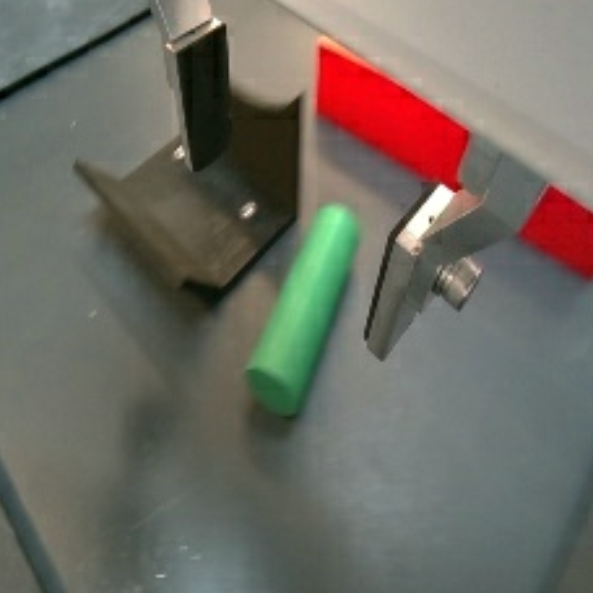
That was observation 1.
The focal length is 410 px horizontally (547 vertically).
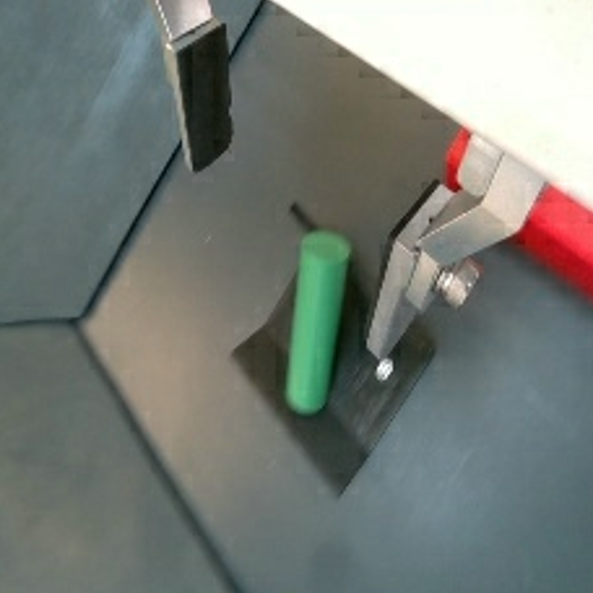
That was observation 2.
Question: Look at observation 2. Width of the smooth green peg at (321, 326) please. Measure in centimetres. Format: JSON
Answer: {"result_cm": 3.3}

